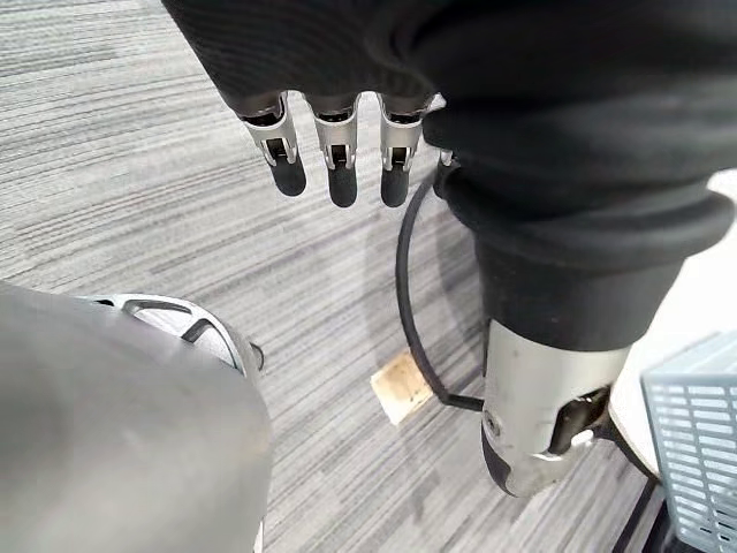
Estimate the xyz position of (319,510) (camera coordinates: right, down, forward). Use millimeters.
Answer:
(-108, 412, 644)

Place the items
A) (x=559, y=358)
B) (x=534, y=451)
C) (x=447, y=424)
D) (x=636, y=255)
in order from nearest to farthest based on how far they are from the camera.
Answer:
(x=636, y=255) < (x=559, y=358) < (x=534, y=451) < (x=447, y=424)

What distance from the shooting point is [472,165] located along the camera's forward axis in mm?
71

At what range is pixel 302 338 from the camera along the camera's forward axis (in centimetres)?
65.1

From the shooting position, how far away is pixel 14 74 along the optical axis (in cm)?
52.4

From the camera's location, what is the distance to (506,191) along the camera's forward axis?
2.72 inches

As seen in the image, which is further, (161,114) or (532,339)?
(161,114)

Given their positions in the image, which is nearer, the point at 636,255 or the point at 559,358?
the point at 636,255

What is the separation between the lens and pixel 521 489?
0.14 m

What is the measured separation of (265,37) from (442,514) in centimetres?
91.8

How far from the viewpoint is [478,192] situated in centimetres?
7.6

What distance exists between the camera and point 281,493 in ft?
2.01

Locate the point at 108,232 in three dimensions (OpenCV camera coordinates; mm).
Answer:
(-419, -86, 543)

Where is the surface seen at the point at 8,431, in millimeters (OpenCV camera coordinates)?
(-112, 44, 104)

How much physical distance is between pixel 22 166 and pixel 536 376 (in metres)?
0.74

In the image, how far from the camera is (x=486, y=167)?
68mm

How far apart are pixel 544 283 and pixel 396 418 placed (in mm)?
720

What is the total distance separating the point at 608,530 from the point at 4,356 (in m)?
1.46

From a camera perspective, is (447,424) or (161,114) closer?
(161,114)

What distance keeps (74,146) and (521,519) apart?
4.015 feet

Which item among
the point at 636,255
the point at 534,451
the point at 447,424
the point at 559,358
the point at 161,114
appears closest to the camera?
the point at 636,255

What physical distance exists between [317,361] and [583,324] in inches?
24.43

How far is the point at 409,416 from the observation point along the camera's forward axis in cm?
75.7
